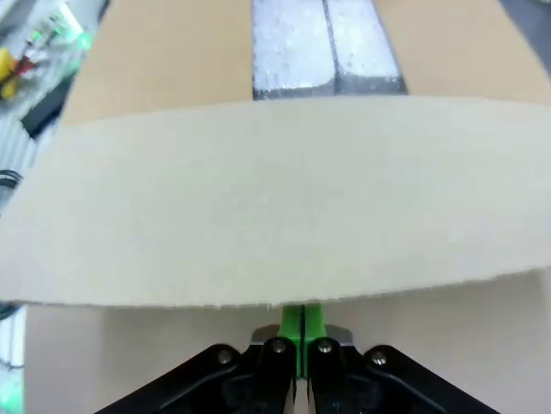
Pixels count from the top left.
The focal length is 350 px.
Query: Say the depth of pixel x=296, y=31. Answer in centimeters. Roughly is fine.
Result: ~26 cm.
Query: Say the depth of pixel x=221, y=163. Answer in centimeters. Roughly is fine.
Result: ~14 cm.
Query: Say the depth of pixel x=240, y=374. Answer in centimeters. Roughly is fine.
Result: ~9 cm.
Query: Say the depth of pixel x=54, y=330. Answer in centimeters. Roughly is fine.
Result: ~23 cm.
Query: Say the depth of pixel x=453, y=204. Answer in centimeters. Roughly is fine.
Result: ~12 cm.
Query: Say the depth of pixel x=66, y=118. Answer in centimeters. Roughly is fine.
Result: ~18 cm.
